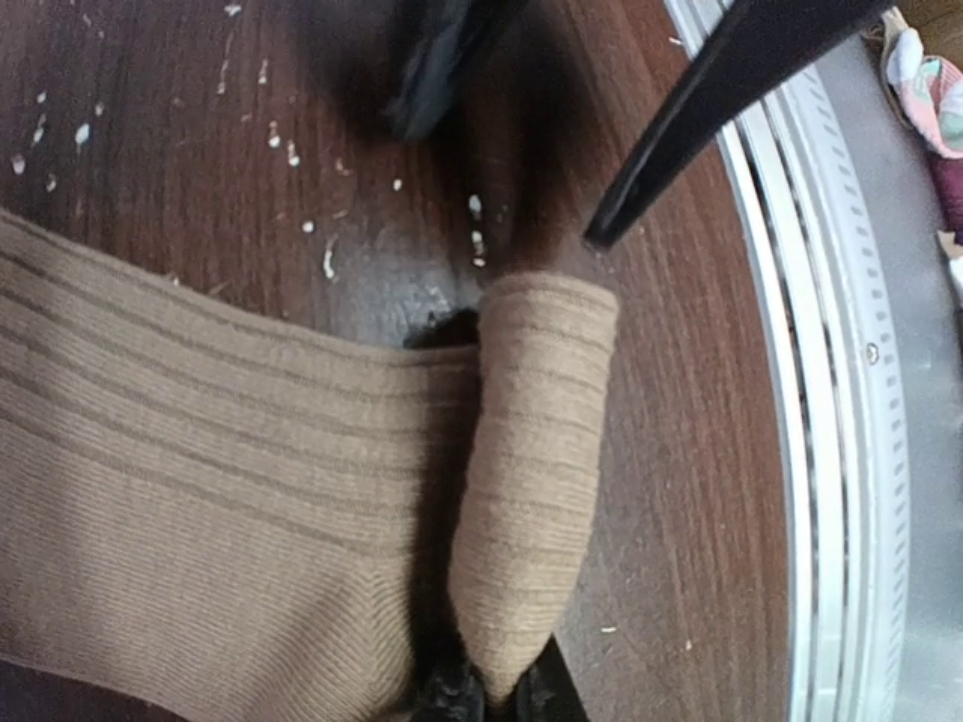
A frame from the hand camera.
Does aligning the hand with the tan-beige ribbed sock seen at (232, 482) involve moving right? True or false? False
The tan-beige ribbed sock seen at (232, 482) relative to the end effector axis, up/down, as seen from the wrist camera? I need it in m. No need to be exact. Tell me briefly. Target offset 0.04m up.
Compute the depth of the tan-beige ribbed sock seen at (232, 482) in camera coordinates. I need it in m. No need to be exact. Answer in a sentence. It's roughly 0.08m from the lens.
